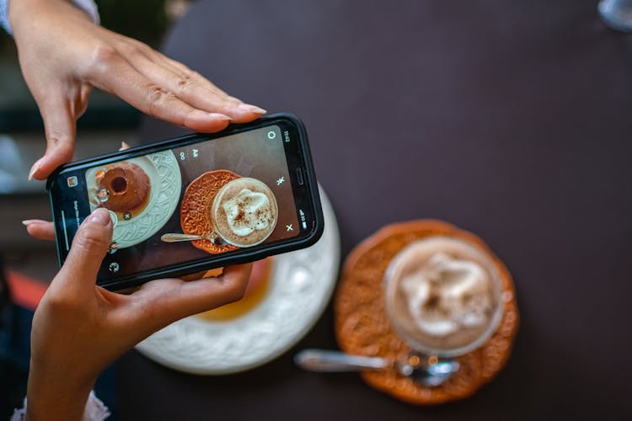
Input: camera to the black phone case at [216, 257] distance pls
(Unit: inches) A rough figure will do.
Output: ~17 in
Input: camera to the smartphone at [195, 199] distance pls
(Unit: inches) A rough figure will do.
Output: ~17 in
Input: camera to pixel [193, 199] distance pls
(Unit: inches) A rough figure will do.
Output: ~17 in
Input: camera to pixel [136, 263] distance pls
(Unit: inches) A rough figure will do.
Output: ~17 in
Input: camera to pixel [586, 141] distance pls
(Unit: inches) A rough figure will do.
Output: ~21 in
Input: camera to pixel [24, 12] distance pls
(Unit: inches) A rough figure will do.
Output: ~19 in
